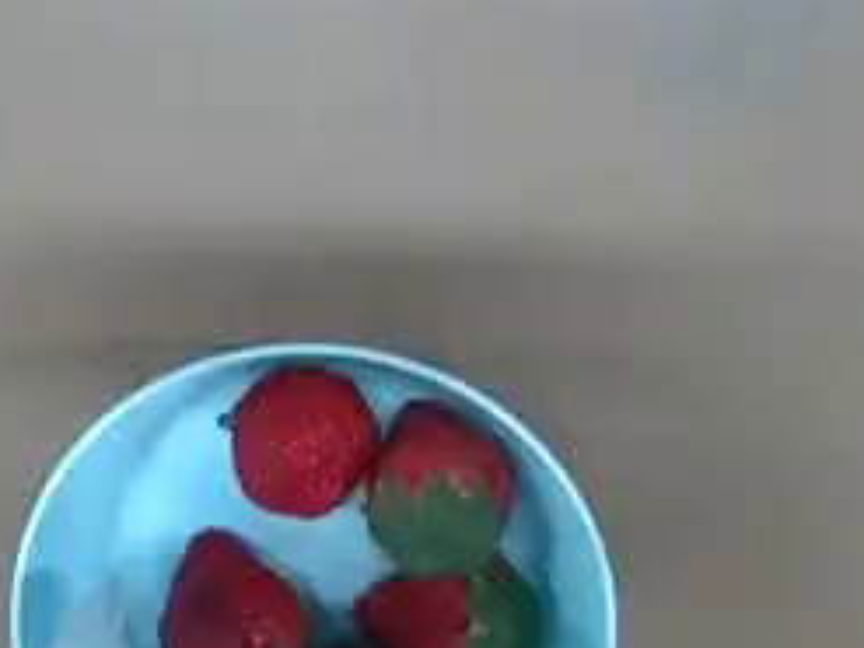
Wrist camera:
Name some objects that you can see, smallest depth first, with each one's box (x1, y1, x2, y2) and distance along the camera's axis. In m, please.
red strawberry: [367, 399, 518, 574], 0.270 m
red strawberry: [227, 364, 381, 518], 0.270 m

